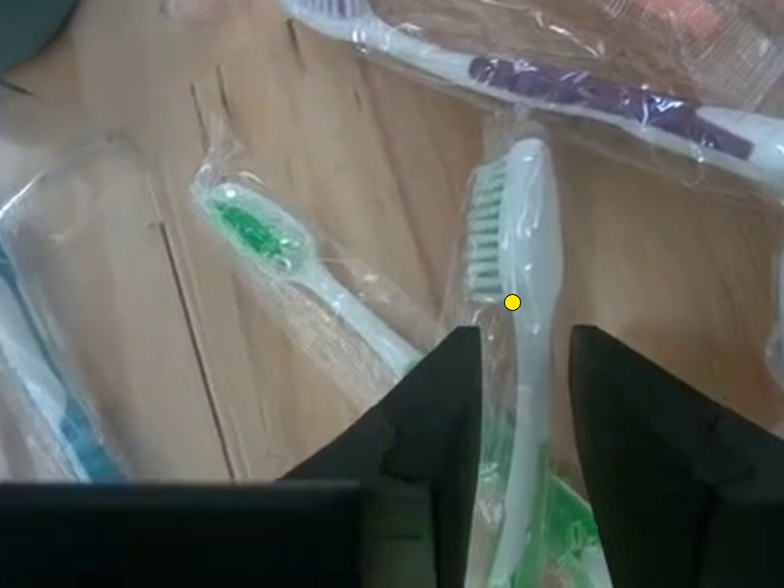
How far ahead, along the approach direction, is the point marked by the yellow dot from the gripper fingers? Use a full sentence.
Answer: For the fingertips to be even with the point marked by the yellow dot, the arm must advance 1.4 cm.
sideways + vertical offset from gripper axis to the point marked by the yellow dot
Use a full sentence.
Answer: The lateral and vertical move bringing the gripper in line with the point marked by the yellow dot is 0.3 cm left and 0.3 cm up.
